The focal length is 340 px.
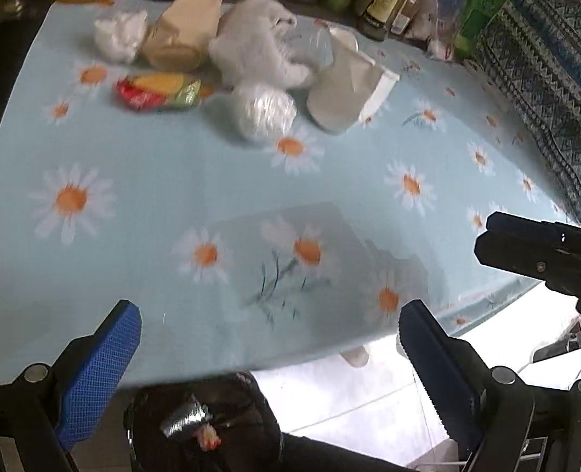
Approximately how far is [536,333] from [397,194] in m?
1.972

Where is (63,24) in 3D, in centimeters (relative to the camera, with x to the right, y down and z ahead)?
(-25.3, -23.2, 25.9)

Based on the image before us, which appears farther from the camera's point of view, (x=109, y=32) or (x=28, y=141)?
(x=109, y=32)

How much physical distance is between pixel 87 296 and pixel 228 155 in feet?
0.503

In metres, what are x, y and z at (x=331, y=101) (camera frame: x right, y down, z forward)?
(0.039, -0.125, 0.297)

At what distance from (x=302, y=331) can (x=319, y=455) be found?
0.369 m

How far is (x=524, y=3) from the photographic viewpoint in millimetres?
504

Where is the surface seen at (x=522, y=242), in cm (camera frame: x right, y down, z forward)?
(11.9, 0.6, 14.4)

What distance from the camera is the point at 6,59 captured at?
10.82 inches

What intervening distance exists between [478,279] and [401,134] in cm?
18.5

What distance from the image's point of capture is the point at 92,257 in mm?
189

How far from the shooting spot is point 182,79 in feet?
0.822

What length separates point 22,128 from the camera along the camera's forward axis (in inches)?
7.84

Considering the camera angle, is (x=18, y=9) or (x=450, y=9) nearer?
(x=18, y=9)

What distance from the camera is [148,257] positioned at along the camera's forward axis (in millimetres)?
204

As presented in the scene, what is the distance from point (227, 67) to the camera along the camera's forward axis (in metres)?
0.258

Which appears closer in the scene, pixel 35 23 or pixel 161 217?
pixel 161 217

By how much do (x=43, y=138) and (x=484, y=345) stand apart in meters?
1.752

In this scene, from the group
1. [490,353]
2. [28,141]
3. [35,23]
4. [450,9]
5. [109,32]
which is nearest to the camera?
[28,141]

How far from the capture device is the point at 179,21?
242mm

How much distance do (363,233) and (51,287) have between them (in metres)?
0.237

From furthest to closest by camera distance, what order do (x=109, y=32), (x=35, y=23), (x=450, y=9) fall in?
(x=450, y=9)
(x=35, y=23)
(x=109, y=32)

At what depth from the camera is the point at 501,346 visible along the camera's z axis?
56.31 inches
